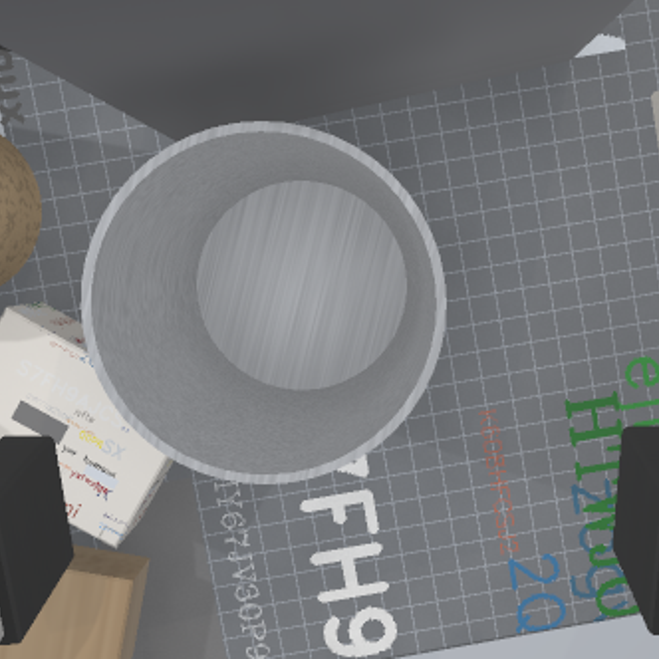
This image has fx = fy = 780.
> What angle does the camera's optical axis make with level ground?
83°
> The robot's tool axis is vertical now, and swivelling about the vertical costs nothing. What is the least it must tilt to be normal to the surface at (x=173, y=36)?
90°
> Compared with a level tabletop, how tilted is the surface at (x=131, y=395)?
89°
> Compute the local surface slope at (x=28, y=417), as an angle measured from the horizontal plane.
0°
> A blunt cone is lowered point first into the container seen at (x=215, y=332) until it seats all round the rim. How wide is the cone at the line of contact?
7.3 centimetres
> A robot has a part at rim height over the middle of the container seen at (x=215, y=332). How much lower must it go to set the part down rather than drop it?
8.8 centimetres
